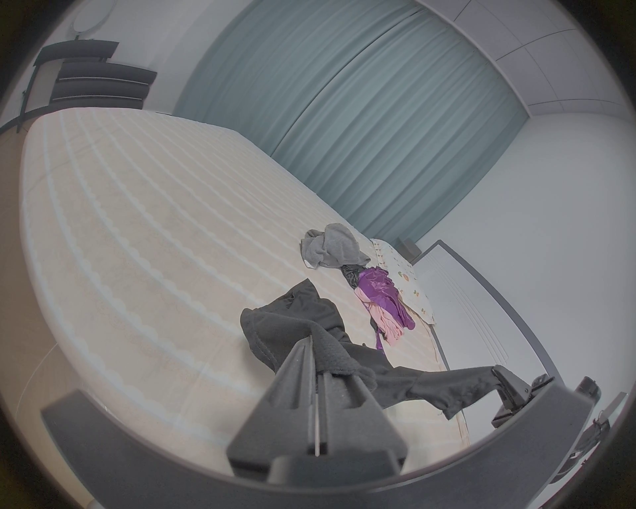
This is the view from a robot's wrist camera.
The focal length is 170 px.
> Find the distance between pixel (461, 308) and the camera. Reply in plain English.
Roughly 30.7 inches.
> How far into the scene is pixel (260, 377), counting from the camera? Reply in plain English.
Around 8.4 inches.
> Pixel (218, 336) is how far from the camera? Reply in plain English.
Estimated at 8.6 inches.
> Pixel (424, 345) and pixel (432, 142): which one is nearer to the camera? Reply in plain English.
That would be pixel (424, 345).
> Where along the depth axis is pixel (349, 266), counting from the camera? Reply in plain English.
Approximately 25.3 inches.
> If I'm looking through this camera, how far away is pixel (284, 136)? Reply in plain English.
Around 56.0 inches.
